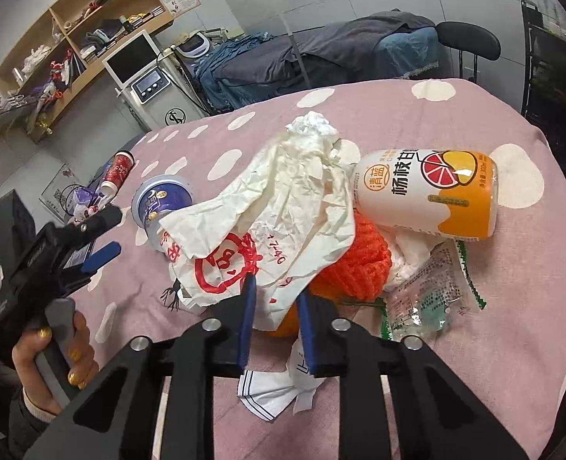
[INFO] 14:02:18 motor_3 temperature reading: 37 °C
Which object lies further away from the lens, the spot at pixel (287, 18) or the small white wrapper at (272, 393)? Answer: spot at pixel (287, 18)
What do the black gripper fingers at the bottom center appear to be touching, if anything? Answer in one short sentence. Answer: They appear to be touching the lower edge of a crumpled white paper with red print.
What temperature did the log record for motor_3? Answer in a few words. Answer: 37 °C
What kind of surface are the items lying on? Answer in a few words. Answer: A pink table with white dots
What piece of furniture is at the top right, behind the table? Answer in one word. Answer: Chair
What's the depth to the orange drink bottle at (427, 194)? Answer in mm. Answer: 125
